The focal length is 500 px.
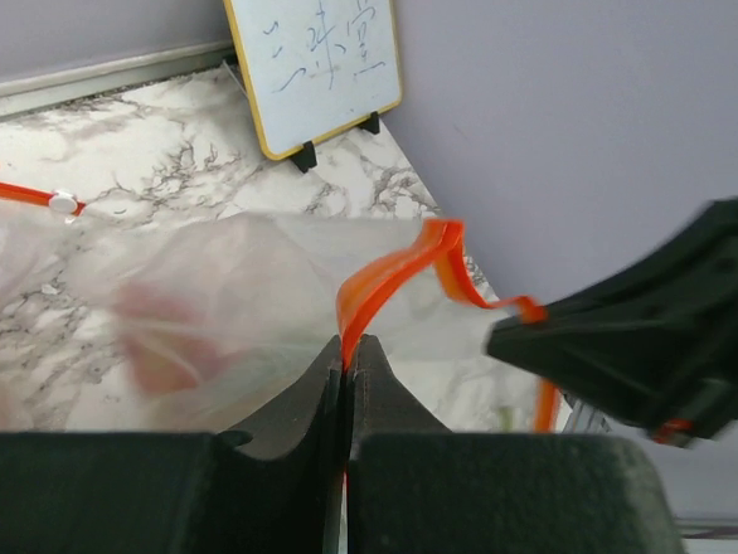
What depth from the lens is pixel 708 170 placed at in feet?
1.925

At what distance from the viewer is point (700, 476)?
2.583 ft

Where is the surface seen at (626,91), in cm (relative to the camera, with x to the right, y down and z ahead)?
(31.5, -22.7, 59.8)

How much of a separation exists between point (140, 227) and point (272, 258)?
0.417 ft

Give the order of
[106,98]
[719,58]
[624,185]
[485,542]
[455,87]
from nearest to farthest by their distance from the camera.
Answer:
[485,542], [106,98], [719,58], [624,185], [455,87]

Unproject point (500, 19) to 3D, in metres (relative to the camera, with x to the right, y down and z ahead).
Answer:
(0.171, -0.334, 0.637)

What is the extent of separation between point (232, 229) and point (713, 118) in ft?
1.822

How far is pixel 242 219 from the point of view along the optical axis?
531 millimetres

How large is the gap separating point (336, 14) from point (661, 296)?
0.544 metres

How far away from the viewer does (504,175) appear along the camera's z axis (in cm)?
73.4

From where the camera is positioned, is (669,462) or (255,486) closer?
(255,486)

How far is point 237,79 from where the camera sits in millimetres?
604

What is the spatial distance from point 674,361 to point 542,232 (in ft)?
1.825

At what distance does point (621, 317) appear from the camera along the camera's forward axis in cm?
21.7

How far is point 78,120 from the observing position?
0.468m

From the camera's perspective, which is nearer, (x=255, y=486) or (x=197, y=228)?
(x=255, y=486)

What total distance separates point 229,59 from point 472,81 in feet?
1.080

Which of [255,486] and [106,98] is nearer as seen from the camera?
[255,486]

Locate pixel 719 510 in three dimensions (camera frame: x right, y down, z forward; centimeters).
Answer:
(58.1, 38.7, 79.6)

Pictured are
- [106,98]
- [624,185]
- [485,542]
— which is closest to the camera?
[485,542]

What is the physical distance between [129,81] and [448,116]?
434 mm

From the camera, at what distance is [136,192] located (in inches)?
18.89

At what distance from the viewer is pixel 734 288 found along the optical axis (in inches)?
7.37
